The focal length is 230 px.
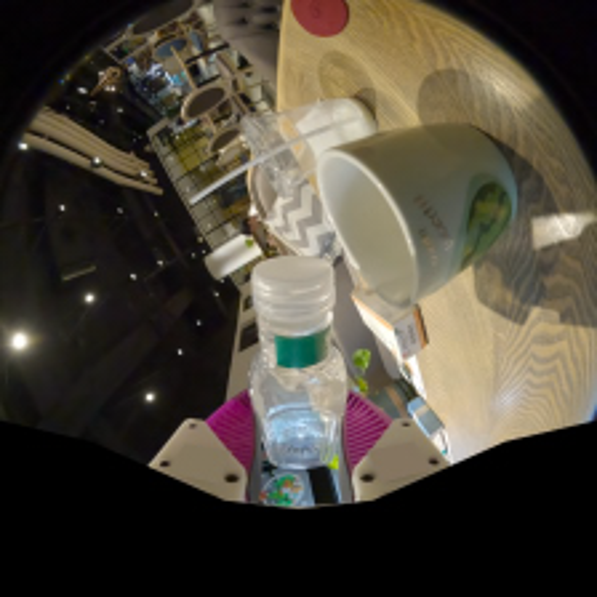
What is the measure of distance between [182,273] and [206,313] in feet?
3.660

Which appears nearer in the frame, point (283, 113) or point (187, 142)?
point (283, 113)

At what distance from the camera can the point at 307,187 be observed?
3.300 feet

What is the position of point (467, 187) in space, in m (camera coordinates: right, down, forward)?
(0.068, -0.044, 0.066)

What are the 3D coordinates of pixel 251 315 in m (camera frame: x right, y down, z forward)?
(-1.051, 0.403, 5.132)

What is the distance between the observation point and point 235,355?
3.756 m

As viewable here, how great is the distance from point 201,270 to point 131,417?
12.261ft

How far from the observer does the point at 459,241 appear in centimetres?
7.2

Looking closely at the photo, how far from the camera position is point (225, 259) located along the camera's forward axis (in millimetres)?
5040

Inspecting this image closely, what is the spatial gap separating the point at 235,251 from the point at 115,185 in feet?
10.473

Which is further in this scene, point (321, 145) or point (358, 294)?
point (358, 294)

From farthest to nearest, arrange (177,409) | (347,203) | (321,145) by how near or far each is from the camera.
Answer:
1. (177,409)
2. (321,145)
3. (347,203)

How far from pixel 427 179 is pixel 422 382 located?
1.574ft

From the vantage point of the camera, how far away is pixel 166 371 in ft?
10.142

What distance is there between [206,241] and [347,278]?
539.1 cm

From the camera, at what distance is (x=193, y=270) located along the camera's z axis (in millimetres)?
5042

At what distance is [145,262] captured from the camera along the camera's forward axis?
3619mm

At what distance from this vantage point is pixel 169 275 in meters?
4.629

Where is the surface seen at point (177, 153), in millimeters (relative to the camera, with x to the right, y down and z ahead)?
(-3294, -3911, 4728)

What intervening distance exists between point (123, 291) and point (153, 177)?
12.568 feet

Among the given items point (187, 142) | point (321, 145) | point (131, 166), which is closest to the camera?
point (321, 145)

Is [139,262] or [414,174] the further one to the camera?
[139,262]

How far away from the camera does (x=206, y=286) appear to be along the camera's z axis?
5.169 m
